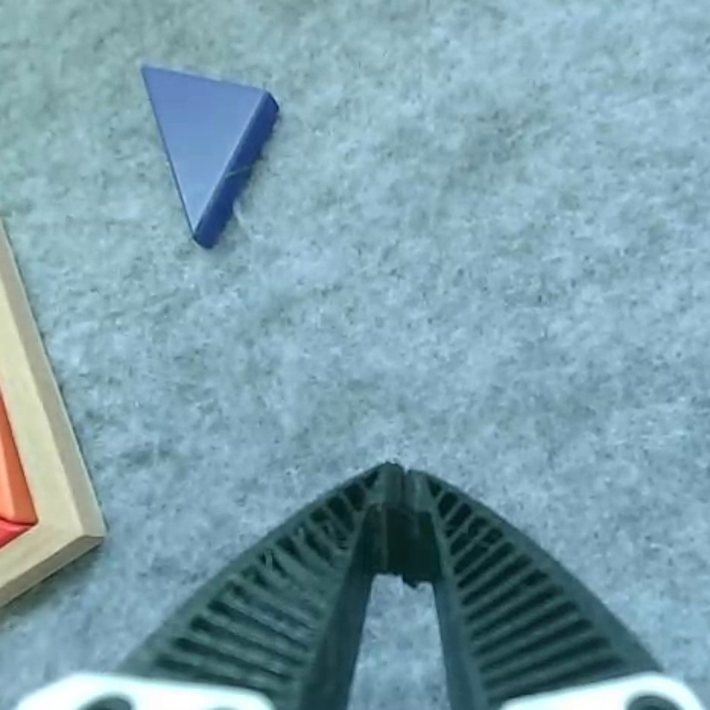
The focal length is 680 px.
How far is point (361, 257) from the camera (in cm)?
17.8
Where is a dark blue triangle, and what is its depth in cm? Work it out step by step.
Location: (209, 134)
Edge pixels: (168, 159), (275, 127)
Size in pixels = √((275 − 168)² + (159 − 127)²) = 112 px
True size ≈ 3.1 cm
Depth = focal length × true size / size in pixels = 680 × 3.1 / 112 = 18.8 cm
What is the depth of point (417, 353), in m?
0.165
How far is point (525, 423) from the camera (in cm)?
15.5
